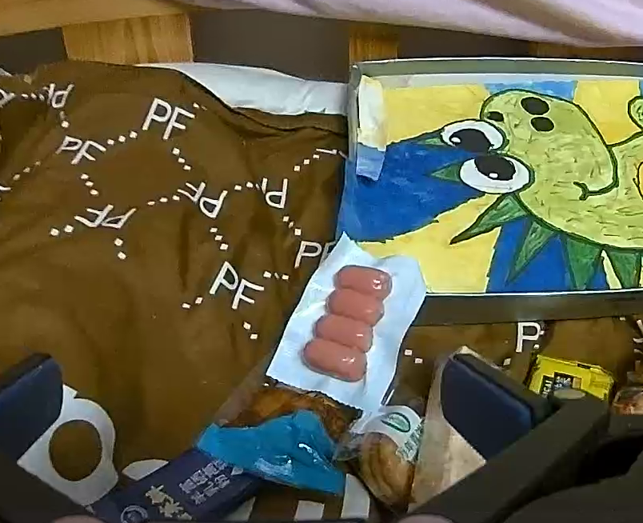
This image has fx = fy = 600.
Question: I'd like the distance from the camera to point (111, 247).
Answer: That's 34.1 cm.

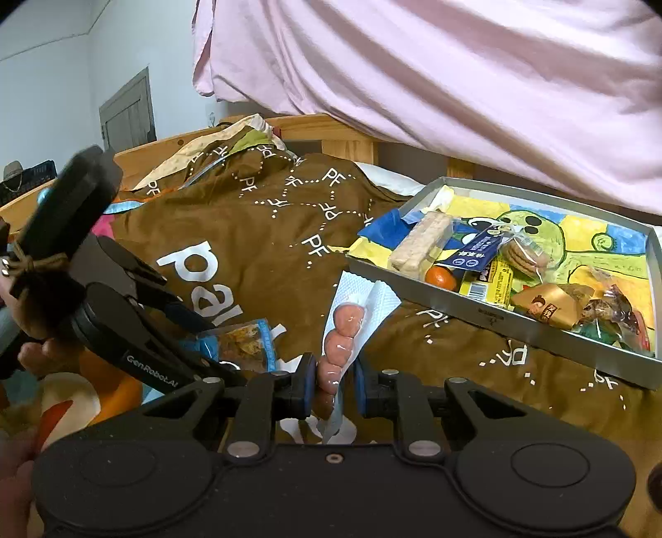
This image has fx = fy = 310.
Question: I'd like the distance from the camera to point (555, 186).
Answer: That's 35.0 cm.

